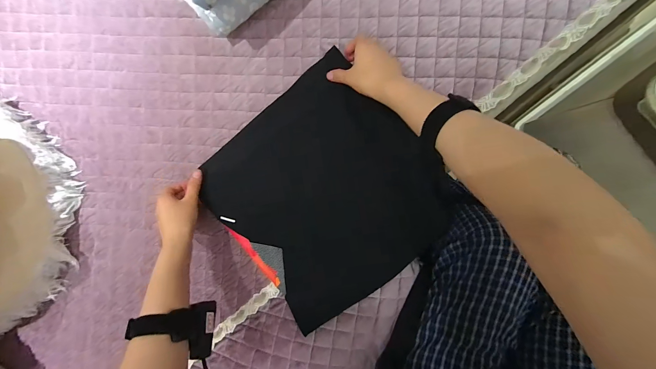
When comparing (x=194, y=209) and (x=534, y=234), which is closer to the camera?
(x=534, y=234)

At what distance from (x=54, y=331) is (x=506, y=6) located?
891mm

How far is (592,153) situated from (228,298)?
2.346ft

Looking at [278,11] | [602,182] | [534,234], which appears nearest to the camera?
[534,234]

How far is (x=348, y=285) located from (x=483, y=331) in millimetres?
189

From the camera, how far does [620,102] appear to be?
0.39m

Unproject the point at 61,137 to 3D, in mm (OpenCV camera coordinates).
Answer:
(-459, -81, 481)

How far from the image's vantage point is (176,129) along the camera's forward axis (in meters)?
0.47

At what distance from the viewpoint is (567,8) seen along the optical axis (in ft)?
1.28

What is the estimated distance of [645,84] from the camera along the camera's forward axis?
0.36 m

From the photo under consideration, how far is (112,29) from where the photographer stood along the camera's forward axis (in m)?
0.46

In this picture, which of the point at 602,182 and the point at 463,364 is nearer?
the point at 463,364

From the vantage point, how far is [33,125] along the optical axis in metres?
0.47

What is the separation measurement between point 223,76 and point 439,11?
34.8 cm

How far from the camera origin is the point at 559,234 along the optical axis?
0.610 feet

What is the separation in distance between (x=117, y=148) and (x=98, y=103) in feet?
0.26

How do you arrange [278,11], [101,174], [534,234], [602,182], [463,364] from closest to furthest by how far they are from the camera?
1. [534,234]
2. [463,364]
3. [278,11]
4. [101,174]
5. [602,182]

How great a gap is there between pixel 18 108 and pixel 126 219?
0.855 feet

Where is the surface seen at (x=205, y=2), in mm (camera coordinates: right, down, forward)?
(-149, -220, 337)

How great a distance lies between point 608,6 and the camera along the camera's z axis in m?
0.39

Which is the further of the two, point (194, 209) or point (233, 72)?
point (233, 72)

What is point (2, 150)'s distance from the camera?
42.5 centimetres

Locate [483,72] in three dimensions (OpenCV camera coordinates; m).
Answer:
(0.226, -0.163, 0.405)
